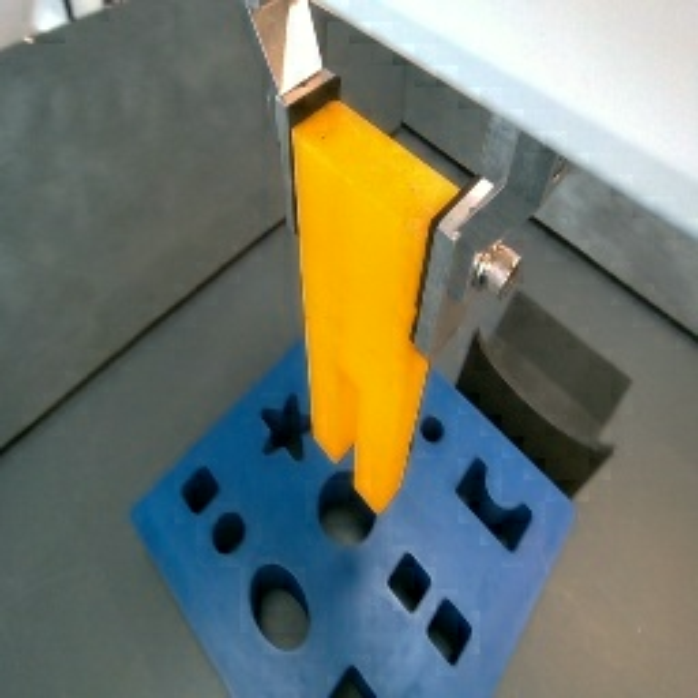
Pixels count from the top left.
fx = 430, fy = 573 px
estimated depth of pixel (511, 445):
329mm
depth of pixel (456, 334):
442mm
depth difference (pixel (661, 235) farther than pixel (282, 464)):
129mm
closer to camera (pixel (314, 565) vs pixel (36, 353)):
Pixel (314, 565)
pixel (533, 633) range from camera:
313mm
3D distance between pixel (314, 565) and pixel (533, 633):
170mm
